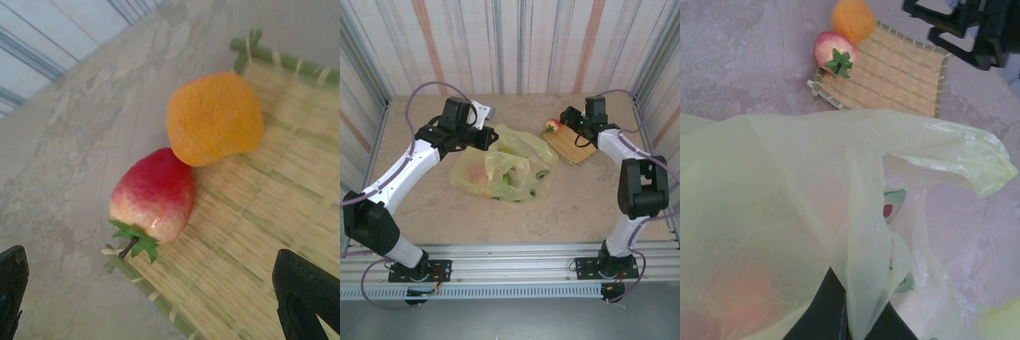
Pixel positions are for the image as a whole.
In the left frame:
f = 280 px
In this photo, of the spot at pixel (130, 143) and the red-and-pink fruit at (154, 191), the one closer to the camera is the red-and-pink fruit at (154, 191).
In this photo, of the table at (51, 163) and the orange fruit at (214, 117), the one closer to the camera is the orange fruit.
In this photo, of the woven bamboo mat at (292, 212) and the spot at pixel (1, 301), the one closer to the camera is the spot at pixel (1, 301).
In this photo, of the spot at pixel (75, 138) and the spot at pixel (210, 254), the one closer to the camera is the spot at pixel (210, 254).
